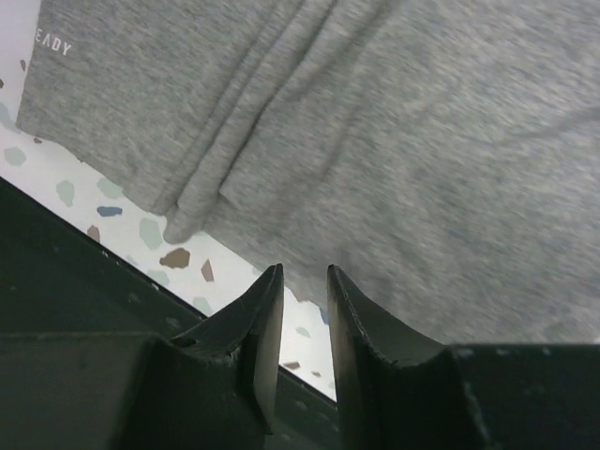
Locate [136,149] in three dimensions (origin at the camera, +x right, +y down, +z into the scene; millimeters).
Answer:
(-88, -42, 189)

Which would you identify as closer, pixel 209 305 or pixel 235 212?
pixel 235 212

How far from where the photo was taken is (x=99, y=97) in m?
0.18

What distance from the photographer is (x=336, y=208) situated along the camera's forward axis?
178 millimetres

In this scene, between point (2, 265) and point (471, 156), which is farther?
point (2, 265)

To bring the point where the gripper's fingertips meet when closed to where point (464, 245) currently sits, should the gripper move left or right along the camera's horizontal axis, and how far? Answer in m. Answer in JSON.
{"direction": "right", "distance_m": 0.075}

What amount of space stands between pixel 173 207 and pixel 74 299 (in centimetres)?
10.0

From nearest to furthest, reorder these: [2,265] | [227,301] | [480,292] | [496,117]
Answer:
[496,117] < [480,292] < [227,301] < [2,265]

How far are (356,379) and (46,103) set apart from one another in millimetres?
211

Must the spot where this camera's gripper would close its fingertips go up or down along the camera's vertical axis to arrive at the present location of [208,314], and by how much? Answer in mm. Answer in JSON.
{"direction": "down", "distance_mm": 31}

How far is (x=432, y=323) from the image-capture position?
18.9 centimetres

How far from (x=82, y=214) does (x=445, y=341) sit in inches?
8.37

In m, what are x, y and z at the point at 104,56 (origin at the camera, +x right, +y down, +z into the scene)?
(-0.098, -0.084, 0.176)

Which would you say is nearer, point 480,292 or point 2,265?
point 480,292

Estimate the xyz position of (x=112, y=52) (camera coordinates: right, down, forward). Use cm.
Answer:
(-9.3, -8.5, 17.5)

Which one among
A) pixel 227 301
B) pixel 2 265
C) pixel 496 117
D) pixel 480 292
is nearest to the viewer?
pixel 496 117

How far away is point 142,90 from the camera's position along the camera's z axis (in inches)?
7.01

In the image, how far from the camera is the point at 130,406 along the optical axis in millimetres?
33

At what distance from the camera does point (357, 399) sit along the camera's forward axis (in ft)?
0.23

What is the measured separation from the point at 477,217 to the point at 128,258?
0.620ft

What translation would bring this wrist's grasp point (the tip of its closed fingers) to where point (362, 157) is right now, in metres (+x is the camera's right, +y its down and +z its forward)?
(0.026, -0.051, 0.018)

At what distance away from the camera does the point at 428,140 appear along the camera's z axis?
0.522 feet

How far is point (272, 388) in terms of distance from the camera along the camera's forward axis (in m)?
0.12

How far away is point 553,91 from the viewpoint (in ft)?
0.47

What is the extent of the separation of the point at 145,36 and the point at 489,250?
188mm

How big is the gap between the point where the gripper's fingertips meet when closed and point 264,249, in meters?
0.05

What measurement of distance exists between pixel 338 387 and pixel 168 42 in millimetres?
163
